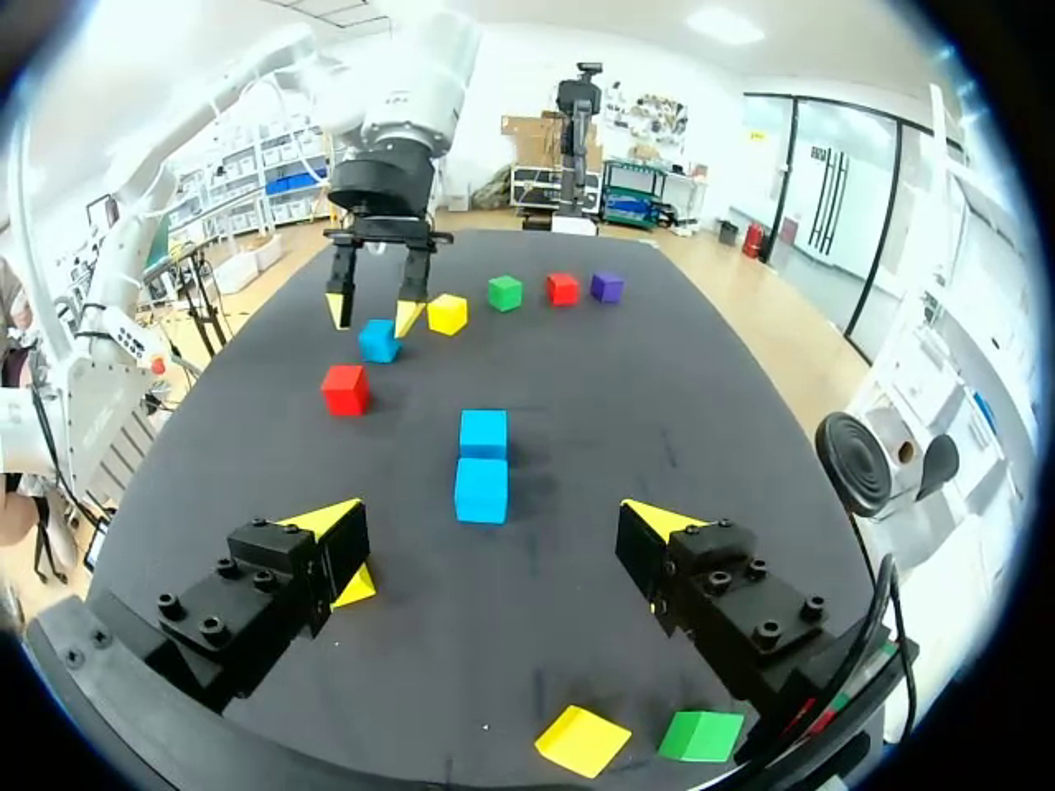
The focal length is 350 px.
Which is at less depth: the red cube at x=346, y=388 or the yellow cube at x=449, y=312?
the red cube
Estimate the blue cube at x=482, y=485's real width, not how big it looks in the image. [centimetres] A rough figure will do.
about 3 centimeters
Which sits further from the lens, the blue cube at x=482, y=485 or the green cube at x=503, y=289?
the green cube
